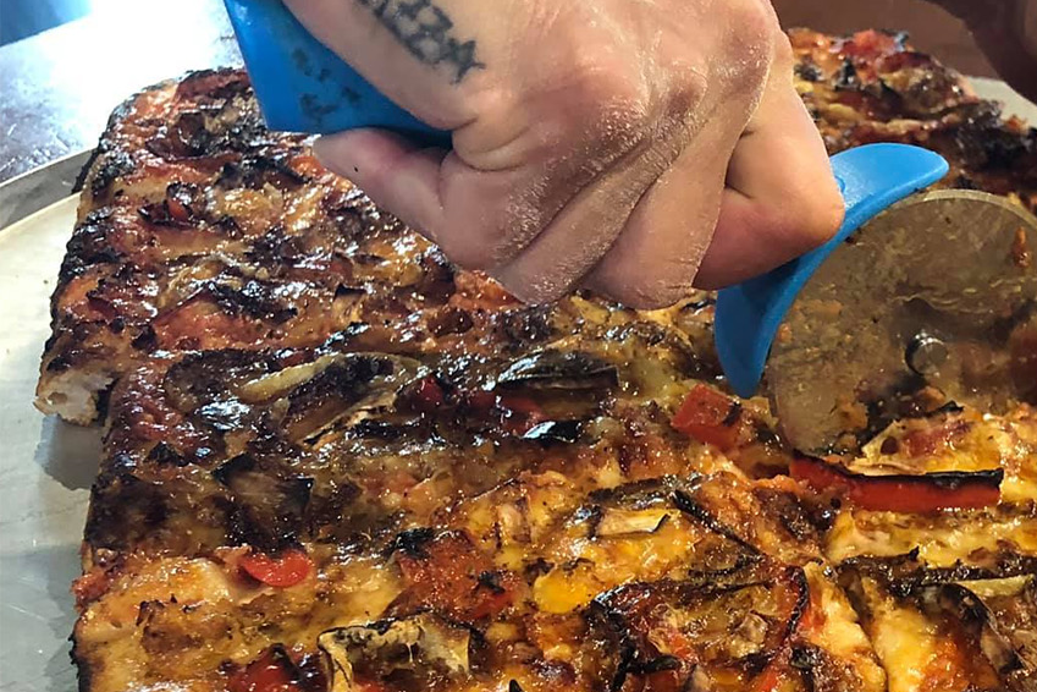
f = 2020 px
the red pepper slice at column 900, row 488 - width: 0.9 centimeters
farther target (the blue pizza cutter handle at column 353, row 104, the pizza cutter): the pizza cutter
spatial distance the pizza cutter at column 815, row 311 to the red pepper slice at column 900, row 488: 5.1 centimeters
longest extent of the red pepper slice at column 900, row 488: 5.1 centimeters
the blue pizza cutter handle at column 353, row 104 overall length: 12.8 centimeters
